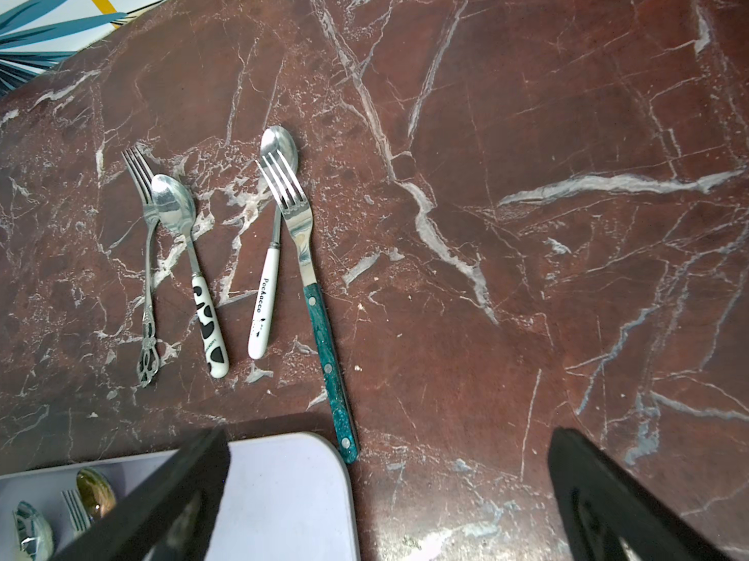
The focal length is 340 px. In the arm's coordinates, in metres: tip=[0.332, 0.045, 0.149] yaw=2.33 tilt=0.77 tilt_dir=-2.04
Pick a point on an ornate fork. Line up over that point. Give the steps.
Ornate fork: at (146, 368)
Where the gripper would land: (453, 389)
Gap right in the image ≈ -0.265 m
Gap up in the image ≈ 0.004 m
Image right, in the arm's axes = (cos(yaw), sin(yaw)) = (cos(2.33), sin(2.33)) = (-0.688, 0.725)
Image up, in the arm's axes = (-sin(yaw), cos(yaw)) = (-0.725, -0.688)
Move = gap right × image right + gap up × image up = -0.265 × (-0.688, 0.725) + 0.004 × (-0.725, -0.688) = (0.179, -0.195) m
Goal = tip + move = (0.332, 0.045) + (0.179, -0.195) = (0.511, -0.150) m
Distance to move = √(0.179² + (-0.195)²) = 0.265 m
Already lined up (within 0.02 m)? 0.265 ≥ 0.02, so no
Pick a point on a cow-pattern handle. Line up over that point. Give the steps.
Cow-pattern handle: at (215, 349)
Where the gripper would land: (453, 389)
Gap right in the image ≈ -0.183 m
Gap up in the image ≈ 0.021 m
Image right, in the arm's axes = (cos(yaw), sin(yaw)) = (cos(2.33), sin(2.33)) = (-0.688, 0.725)
Image up, in the arm's axes = (-sin(yaw), cos(yaw)) = (-0.725, -0.688)
Move = gap right × image right + gap up × image up = -0.183 × (-0.688, 0.725) + 0.021 × (-0.725, -0.688) = (0.111, -0.147) m
Goal = tip + move = (0.332, 0.045) + (0.111, -0.147) = (0.443, -0.102) m
Distance to move = √(0.111² + (-0.147)²) = 0.184 m
Already lined up (within 0.02 m)? 0.184 ≥ 0.02, so no
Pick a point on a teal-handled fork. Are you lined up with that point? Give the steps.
Teal-handled fork: at (276, 169)
Where the gripper would land: (453, 389)
Gap right in the image ≈ -0.134 m
Gap up in the image ≈ 0.154 m
Image right, in the arm's axes = (cos(yaw), sin(yaw)) = (cos(2.33), sin(2.33)) = (-0.688, 0.725)
Image up, in the arm's axes = (-sin(yaw), cos(yaw)) = (-0.725, -0.688)
Move = gap right × image right + gap up × image up = -0.134 × (-0.688, 0.725) + 0.154 × (-0.725, -0.688) = (-0.019, -0.203) m
Goal = tip + move = (0.332, 0.045) + (-0.019, -0.203) = (0.313, -0.158) m
Distance to move = √((-0.019)² + (-0.203)²) = 0.204 m
Lined up (within 0.02 m)? 0.204 ≥ 0.02, so no
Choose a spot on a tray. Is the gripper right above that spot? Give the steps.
Tray: at (286, 515)
Where the gripper would land: (453, 389)
Gap right in the image ≈ -0.117 m
Gap up in the image ≈ -0.082 m
Image right, in the arm's axes = (cos(yaw), sin(yaw)) = (cos(2.33), sin(2.33)) = (-0.688, 0.725)
Image up, in the arm's axes = (-sin(yaw), cos(yaw)) = (-0.725, -0.688)
Move = gap right × image right + gap up × image up = -0.117 × (-0.688, 0.725) + (-0.082) × (-0.725, -0.688) = (0.140, -0.028) m
Goal = tip + move = (0.332, 0.045) + (0.140, -0.028) = (0.472, 0.017) m
Distance to move = √(0.140² + (-0.028)²) = 0.143 m
Lined up (within 0.02 m)? 0.143 ≥ 0.02, so no
